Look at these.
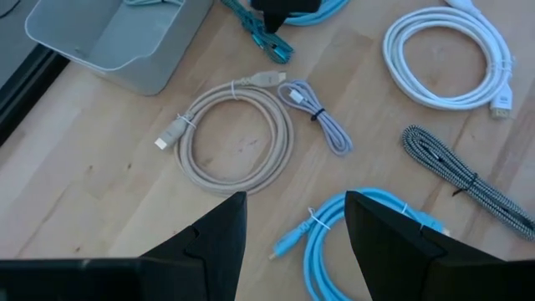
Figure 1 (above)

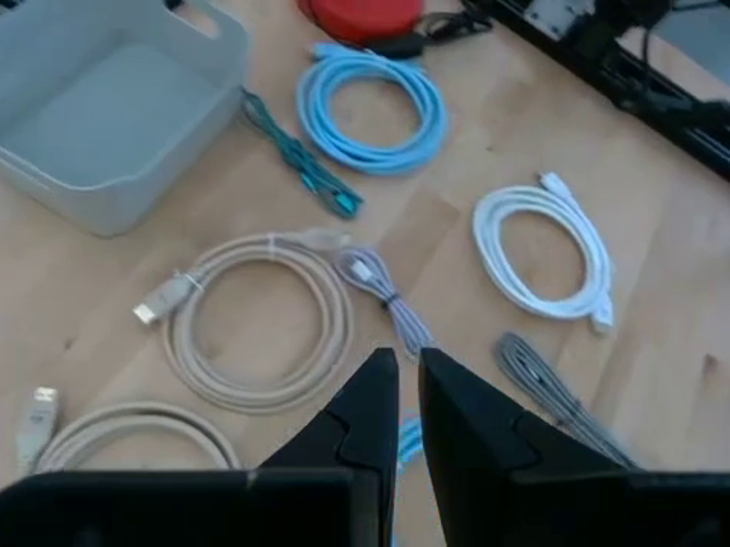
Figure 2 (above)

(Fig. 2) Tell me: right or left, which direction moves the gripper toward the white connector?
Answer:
Left
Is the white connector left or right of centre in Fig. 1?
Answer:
Right
